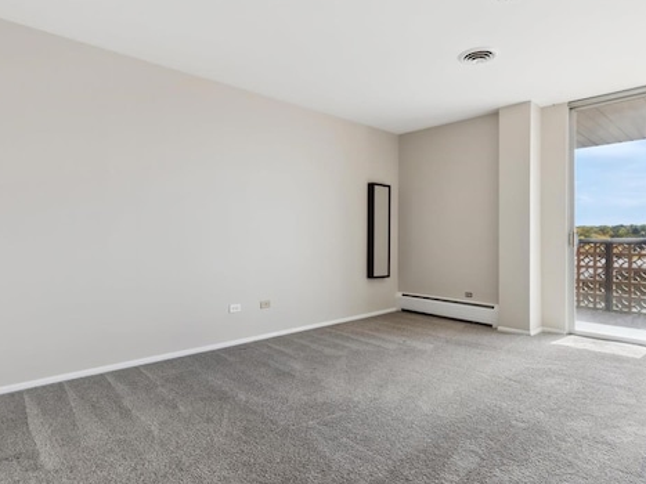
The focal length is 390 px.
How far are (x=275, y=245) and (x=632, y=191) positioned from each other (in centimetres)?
385

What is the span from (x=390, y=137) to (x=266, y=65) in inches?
107

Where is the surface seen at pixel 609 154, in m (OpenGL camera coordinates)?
(3.14, 0.96, -4.19)

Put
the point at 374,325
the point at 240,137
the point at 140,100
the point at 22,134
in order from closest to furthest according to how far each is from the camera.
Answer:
the point at 22,134, the point at 140,100, the point at 240,137, the point at 374,325

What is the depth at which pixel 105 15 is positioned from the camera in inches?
110

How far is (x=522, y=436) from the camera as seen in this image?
85.0 inches

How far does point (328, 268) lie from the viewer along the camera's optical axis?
497 centimetres

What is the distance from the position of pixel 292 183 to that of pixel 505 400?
3.08 metres

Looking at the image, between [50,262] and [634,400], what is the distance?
4306mm

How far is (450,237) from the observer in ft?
17.3

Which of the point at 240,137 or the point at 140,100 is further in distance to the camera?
the point at 240,137

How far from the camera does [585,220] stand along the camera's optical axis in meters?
4.32

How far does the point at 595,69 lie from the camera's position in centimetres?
347

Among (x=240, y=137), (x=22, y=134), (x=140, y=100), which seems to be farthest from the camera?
(x=240, y=137)

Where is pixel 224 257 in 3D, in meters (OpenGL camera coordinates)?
(-0.99, -0.16, -4.00)

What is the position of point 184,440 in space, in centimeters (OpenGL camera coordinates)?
(-76, -109, -217)

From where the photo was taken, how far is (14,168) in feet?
9.44

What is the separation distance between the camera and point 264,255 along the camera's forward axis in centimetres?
433

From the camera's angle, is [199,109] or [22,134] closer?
[22,134]

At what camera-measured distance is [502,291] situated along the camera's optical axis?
15.1 ft

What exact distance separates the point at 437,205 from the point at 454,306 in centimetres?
140

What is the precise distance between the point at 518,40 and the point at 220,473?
3481 mm

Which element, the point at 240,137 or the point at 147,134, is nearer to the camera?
the point at 147,134
